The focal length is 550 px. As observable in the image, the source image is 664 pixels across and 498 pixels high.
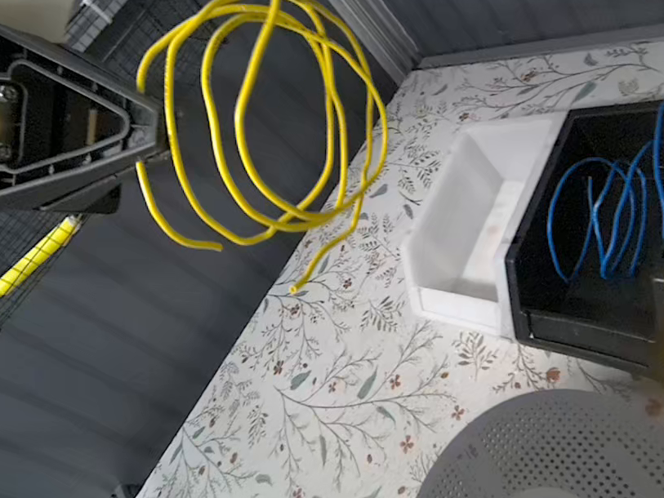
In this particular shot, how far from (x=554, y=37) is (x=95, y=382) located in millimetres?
727

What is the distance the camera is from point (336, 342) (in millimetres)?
629

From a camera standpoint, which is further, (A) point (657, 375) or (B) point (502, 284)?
(B) point (502, 284)

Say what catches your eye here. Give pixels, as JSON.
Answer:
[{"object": "yellow cable", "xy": [261, 10]}]

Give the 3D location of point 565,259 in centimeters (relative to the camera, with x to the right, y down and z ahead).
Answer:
(19.3, 0.8, 43.7)

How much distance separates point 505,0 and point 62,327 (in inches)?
26.82

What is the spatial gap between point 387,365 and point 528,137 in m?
0.248

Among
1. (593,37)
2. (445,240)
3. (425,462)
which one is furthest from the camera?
(593,37)

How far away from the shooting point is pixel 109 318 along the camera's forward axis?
752mm

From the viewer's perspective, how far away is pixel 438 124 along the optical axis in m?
0.719

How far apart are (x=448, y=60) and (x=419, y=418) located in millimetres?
532

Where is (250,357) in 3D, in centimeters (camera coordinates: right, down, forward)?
(-10.3, 13.2, 73.9)

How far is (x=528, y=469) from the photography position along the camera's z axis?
32.6 centimetres

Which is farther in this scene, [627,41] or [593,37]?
[593,37]

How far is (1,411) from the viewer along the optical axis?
0.711 metres

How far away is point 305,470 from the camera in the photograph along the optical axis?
557 mm

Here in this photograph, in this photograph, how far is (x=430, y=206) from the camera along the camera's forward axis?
513 millimetres

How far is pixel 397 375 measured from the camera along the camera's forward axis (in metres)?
0.536
